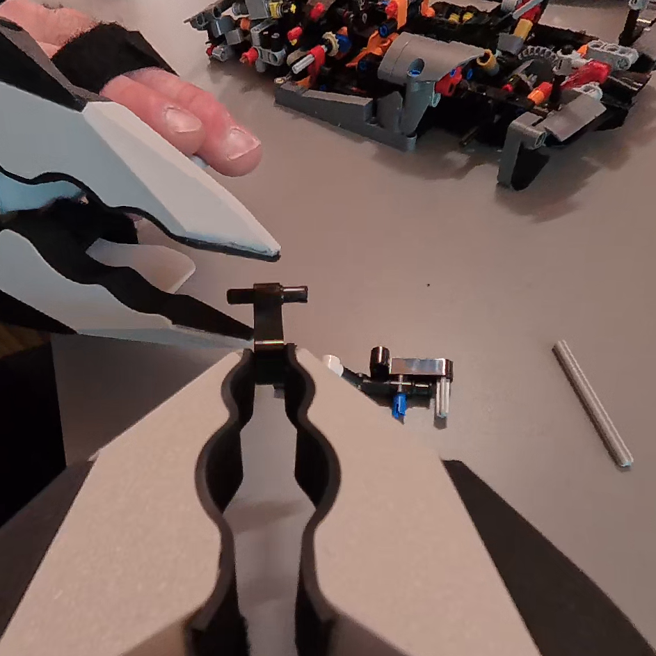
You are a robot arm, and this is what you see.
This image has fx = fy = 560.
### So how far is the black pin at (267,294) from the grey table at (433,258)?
approximately 13.3 centimeters

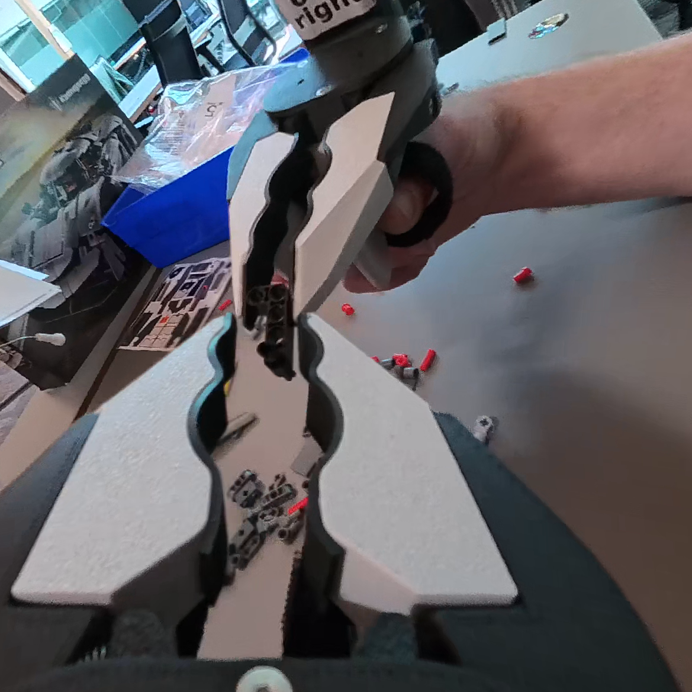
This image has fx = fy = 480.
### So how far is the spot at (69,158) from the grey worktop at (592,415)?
approximately 67.6 centimeters

